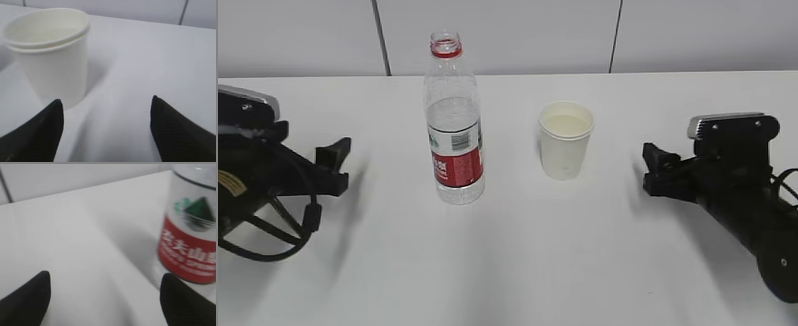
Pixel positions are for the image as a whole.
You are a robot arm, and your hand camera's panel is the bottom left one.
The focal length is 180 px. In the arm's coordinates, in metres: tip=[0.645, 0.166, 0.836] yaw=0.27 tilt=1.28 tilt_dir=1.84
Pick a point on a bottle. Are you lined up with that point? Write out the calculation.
Bottle: pixel (194, 235)
Where the gripper would land if lowered vertically: (107, 324)
Offset right in the picture ≈ 0.063 m
Offset up in the picture ≈ 0.026 m
Picture right, in the arm's axes = (cos(yaw), sin(yaw)) = (cos(0.27), sin(0.27)) = (0.964, 0.267)
Picture up, in the arm's axes = (-sin(yaw), cos(yaw)) = (-0.267, 0.964)
Move = offset right × picture right + offset up × picture up = 0.063 × (0.964, 0.267) + 0.026 × (-0.267, 0.964) = (0.054, 0.042) m
New position = tip + move = (0.645, 0.166) + (0.054, 0.042) = (0.699, 0.208) m
Distance to move = √(0.054² + 0.042²) = 0.068 m
Lined up (within 0.02 m)? 0.068 ≥ 0.02, so no
